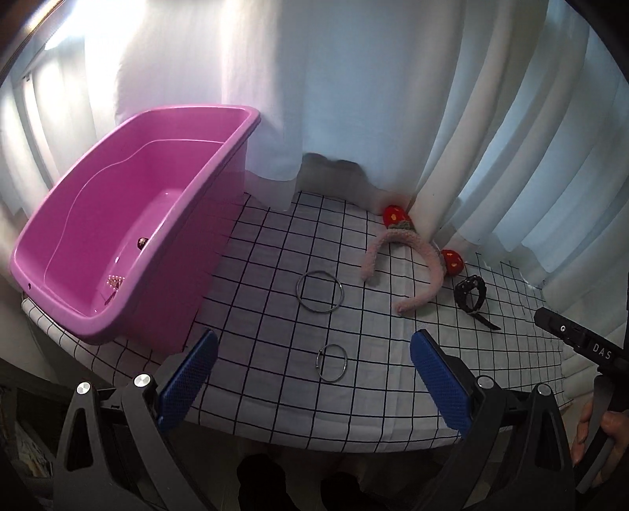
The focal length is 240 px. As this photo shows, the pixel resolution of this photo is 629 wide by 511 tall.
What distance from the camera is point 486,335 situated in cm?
36.2

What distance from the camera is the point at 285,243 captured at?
0.402 meters

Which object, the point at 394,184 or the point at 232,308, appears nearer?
the point at 232,308

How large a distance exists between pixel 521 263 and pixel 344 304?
0.522 m

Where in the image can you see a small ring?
(332, 362)

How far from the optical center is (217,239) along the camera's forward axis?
0.323 metres

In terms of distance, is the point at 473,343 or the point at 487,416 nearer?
the point at 487,416

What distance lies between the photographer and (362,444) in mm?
248

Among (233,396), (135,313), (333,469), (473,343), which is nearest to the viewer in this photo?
(135,313)

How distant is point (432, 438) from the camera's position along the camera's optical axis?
255 millimetres

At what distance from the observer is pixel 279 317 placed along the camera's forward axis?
0.330 metres

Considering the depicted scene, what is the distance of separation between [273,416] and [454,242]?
0.429 m

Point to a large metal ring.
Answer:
(319, 292)

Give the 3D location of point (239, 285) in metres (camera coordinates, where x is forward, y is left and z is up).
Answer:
(0.347, 0.113, -0.034)

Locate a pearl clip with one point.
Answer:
(114, 281)

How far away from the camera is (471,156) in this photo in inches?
10.60

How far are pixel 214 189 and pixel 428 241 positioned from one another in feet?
1.251

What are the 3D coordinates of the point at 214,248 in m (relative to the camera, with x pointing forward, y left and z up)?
(0.320, 0.143, 0.021)

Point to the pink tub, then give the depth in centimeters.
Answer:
[130, 235], 34.8 centimeters

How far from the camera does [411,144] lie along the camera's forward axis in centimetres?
32.6

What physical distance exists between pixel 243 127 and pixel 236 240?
19.2 cm
